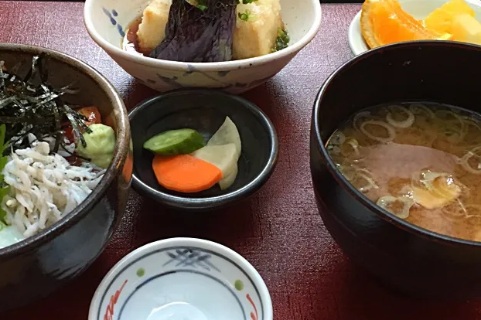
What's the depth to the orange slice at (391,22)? The depth is 55.6 centimetres.
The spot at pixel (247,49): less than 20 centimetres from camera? no
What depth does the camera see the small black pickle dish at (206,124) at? The small black pickle dish at (206,124) sits about 53.4 centimetres away.
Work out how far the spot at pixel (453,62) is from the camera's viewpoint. Maybe 46.7 centimetres.
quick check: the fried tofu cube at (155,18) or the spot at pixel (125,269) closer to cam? The closer one is the spot at pixel (125,269).
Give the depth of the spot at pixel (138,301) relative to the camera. Approximately 44.4 centimetres.
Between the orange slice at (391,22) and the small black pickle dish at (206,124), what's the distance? They're about 14.0 centimetres apart.
